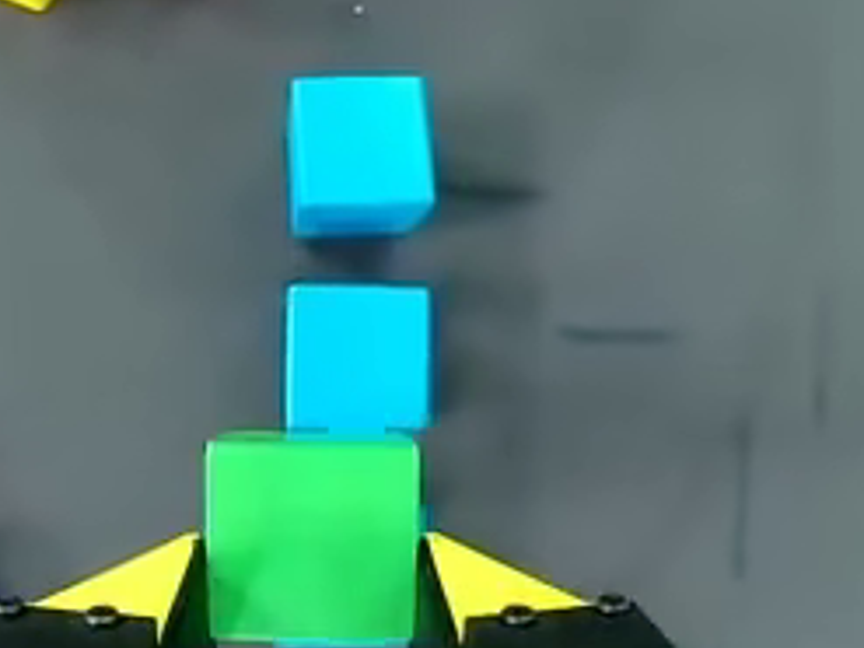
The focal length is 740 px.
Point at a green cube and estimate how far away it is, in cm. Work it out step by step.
Location: (309, 513)
Edges: (204, 539), (418, 539)
Size in the image = 418 - 204 = 214 px
Physical size: about 2.9 cm
Distance from the camera = focal length * physical size / size in the image = 740 * 2.9 / 214 = 10.0 cm
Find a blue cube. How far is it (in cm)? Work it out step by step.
Location: (365, 124)
Edges: (292, 157), (432, 157)
Size in the image = 432 - 292 = 140 px
Physical size: about 3.1 cm
Distance from the camera = focal length * physical size / size in the image = 740 * 3.1 / 140 = 16.4 cm
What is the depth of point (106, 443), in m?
0.17
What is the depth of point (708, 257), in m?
0.20
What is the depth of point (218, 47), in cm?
19.1
